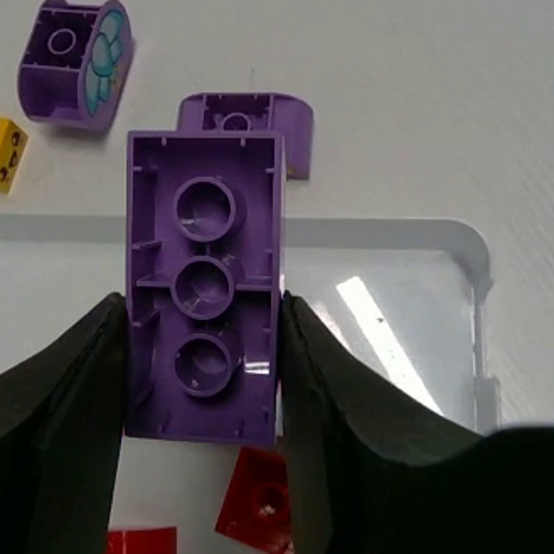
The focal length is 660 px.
Should a planner that only sees the right half of the picture be able to grasp the small purple brick at (78, 51)?

no

The small purple brick at (78, 51) would fall on which page of a book spread, right or left, if the image is printed as-is?

left

